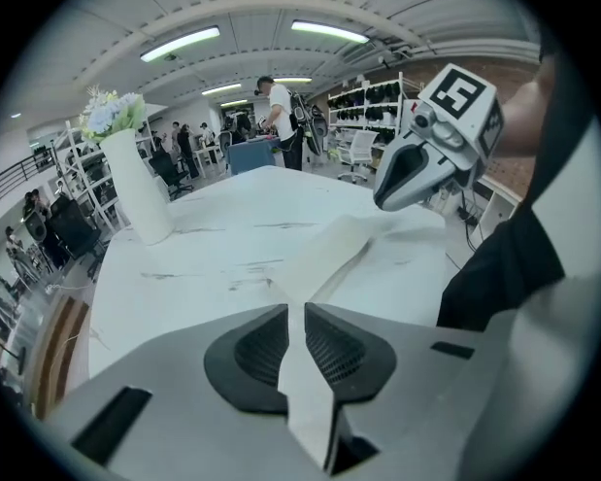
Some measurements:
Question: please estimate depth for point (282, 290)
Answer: Close to 6.5 inches.

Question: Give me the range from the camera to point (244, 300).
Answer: It's about 6.4 inches away.

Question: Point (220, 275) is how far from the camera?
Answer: Approximately 7.5 inches.

